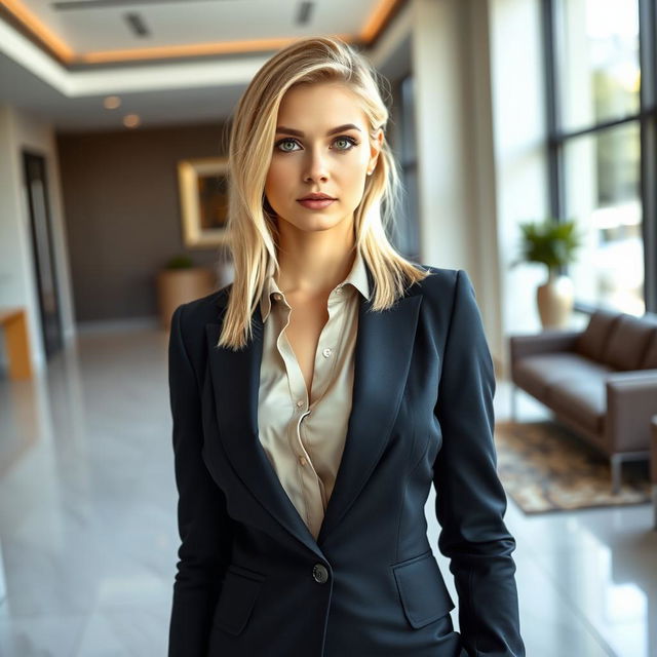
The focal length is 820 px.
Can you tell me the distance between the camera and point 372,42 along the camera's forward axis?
9984 mm

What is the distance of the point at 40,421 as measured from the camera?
7293mm

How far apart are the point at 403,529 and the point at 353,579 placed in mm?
104

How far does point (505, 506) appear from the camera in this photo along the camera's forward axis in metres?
1.29

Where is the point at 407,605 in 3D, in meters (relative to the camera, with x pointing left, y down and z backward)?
(-0.12, 0.41, -1.21)

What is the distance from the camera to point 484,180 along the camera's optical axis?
8141 mm

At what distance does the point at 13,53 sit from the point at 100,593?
580 cm

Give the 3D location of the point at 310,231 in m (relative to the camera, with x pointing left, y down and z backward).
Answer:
(0.03, -0.15, -1.30)

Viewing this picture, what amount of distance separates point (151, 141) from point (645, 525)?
39.2 ft

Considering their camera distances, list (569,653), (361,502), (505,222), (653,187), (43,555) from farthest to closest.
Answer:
1. (505,222)
2. (653,187)
3. (43,555)
4. (569,653)
5. (361,502)

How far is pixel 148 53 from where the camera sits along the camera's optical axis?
33.5ft

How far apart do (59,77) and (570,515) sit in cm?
791

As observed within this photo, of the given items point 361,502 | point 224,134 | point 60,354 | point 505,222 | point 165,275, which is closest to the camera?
point 361,502

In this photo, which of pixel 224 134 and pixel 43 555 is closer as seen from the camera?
pixel 224 134

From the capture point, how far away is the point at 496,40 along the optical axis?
7.57 m

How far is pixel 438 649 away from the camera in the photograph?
122 cm

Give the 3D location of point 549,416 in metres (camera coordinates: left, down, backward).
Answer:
(-1.73, 0.69, -6.44)

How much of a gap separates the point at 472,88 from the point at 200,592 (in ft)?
25.4

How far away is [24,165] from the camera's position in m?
11.4

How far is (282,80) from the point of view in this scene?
1219 mm

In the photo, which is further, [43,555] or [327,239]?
[43,555]

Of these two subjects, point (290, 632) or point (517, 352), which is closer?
point (290, 632)

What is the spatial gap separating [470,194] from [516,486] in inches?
171
